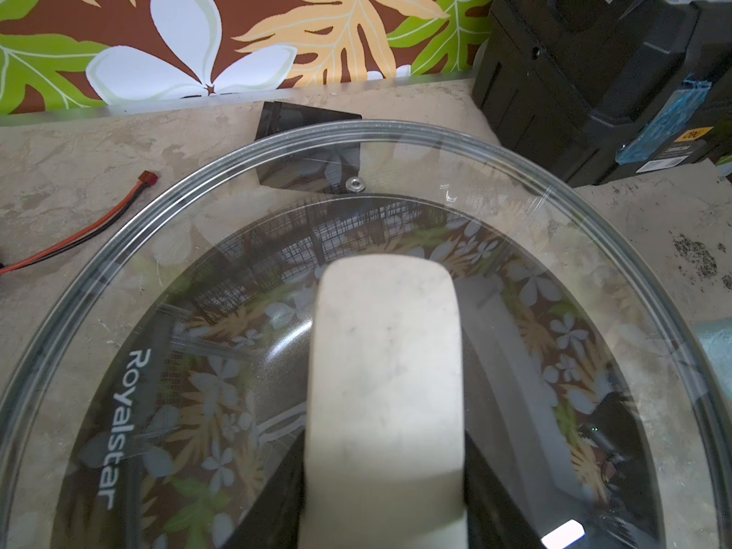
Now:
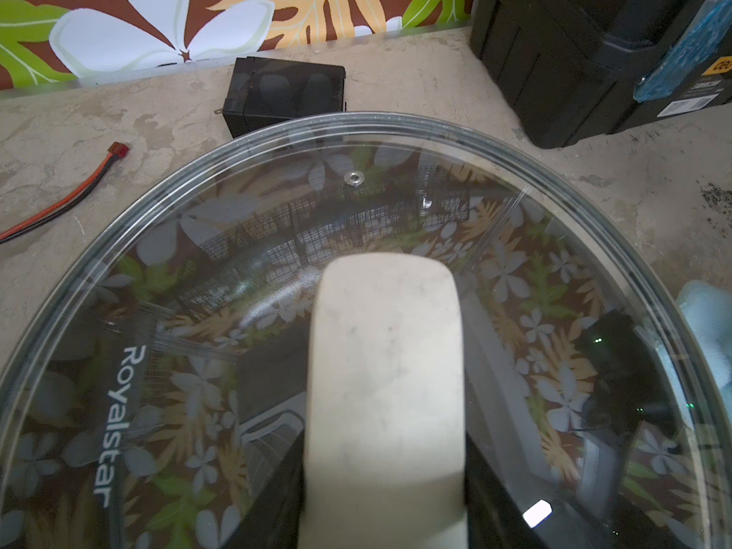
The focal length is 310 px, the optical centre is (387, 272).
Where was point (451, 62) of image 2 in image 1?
[455, 110]
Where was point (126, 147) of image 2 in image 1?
[155, 176]
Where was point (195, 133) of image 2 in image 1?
hidden
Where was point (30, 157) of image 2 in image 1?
[63, 181]
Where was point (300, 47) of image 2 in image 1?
[317, 87]
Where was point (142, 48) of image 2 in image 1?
[170, 81]
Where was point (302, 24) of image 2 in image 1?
[320, 67]
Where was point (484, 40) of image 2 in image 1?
[485, 94]
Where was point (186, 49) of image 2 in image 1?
[211, 83]
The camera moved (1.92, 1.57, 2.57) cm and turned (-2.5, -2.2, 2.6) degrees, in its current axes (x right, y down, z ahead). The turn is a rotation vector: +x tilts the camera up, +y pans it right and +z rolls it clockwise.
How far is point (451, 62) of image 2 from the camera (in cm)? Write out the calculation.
In image 1: (455, 110)
Lens distortion: small, but non-square pixels can throw off triangulation
Estimated depth ≈ 38.8 cm
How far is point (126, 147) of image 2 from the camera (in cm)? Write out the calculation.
In image 1: (155, 176)
Lens distortion: small, but non-square pixels can throw off triangulation
Estimated depth ≈ 28.7 cm
